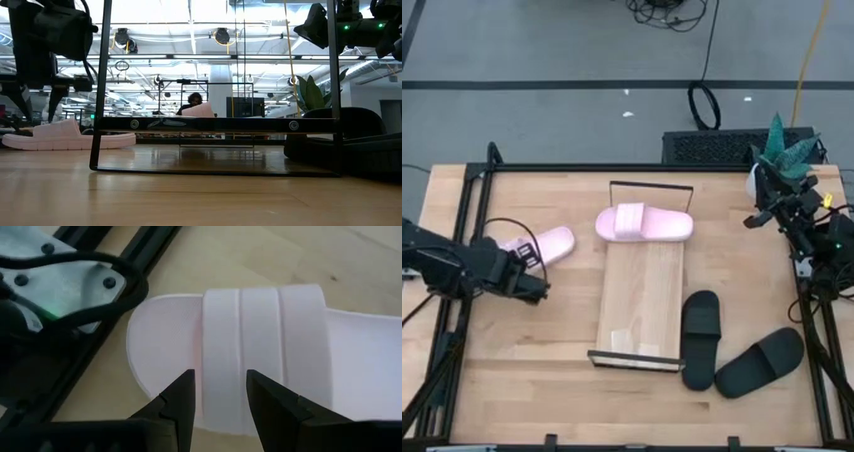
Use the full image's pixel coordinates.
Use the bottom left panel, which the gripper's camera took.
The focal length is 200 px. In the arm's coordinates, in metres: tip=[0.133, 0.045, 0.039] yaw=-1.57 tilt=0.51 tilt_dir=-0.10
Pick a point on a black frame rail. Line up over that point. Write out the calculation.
Black frame rail: at (119, 295)
Where the gripper would land: (211, 375)
Gap right in the picture ≈ -0.069 m
Gap up in the picture ≈ 0.059 m
Picture right, in the arm's axes = (cos(yaw), sin(yaw)) = (cos(-1.57), sin(-1.57)) = (0.001, -1.000)
Picture up, in the arm's axes = (-sin(yaw), cos(yaw)) = (1.000, 0.001)
Move = gap right × picture right + gap up × picture up = -0.069 × (0.001, -1.000) + 0.059 × (1.000, 0.001) = (0.059, 0.069) m
Goal = tip + move = (0.133, 0.045) + (0.059, 0.069) = (0.192, 0.114) m
Length of the move = √(0.059² + 0.069²) = 0.091 m
Lined up before moving (within 0.02 m)? 0.091 ≥ 0.02, so no
